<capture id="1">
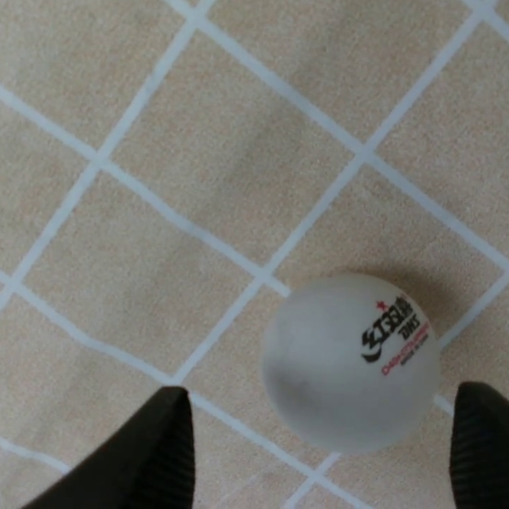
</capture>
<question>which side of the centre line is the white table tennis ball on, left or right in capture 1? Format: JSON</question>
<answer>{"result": "right"}</answer>
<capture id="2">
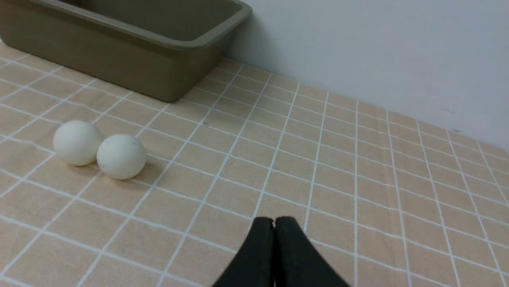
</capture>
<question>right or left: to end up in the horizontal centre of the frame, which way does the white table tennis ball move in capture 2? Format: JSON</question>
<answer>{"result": "right"}</answer>
